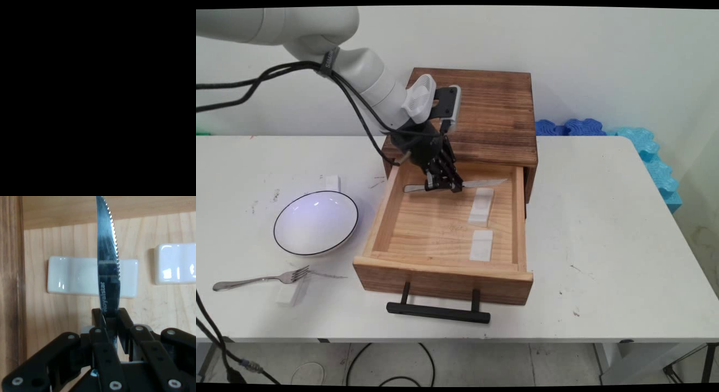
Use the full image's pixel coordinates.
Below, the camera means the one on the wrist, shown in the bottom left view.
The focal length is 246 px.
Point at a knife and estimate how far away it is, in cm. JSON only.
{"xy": [108, 273], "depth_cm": 17.9}
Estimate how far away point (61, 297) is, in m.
0.300
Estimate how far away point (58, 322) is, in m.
0.297
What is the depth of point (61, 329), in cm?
29.6
